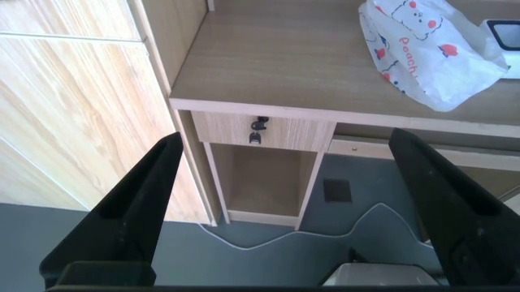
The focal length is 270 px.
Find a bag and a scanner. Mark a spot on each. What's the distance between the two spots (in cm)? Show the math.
Bag: at (439, 53), depth ≈ 43.3 cm
Scanner: at (507, 32), depth ≈ 53.8 cm
Gap across the image ≈ 22.2 cm
Depth gap = 53.8 − 43.3 = 10.5 cm
Straight-line distance = √(gap across the image² + depth gap²) = √(22.2² + 10.5²) = 24.6 cm
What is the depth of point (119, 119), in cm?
55.1
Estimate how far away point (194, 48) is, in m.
0.585
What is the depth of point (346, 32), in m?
0.648
